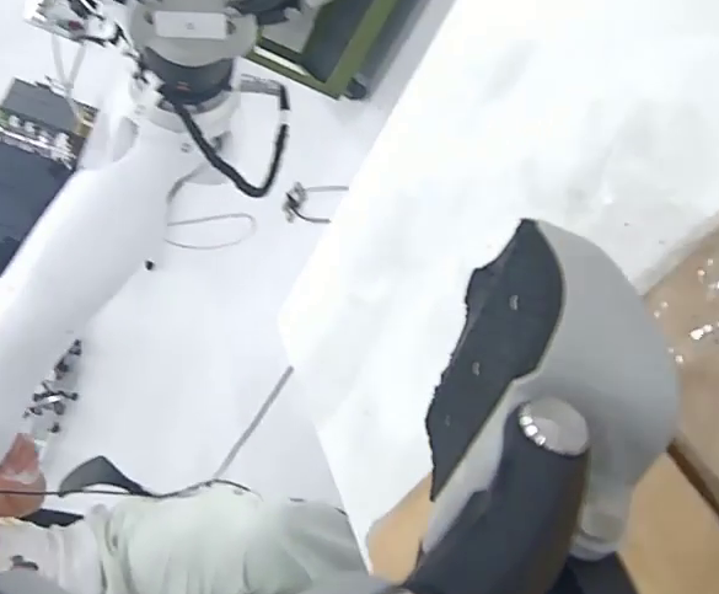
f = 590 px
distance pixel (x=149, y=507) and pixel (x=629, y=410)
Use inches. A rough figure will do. About 39 inches
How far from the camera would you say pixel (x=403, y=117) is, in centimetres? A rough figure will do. About 56 centimetres
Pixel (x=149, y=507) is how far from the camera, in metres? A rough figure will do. About 0.94 metres
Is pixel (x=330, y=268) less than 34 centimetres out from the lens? Nope
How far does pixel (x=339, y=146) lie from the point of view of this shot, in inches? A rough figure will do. About 79 inches
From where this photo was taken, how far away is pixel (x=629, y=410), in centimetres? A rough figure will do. About 9 centimetres
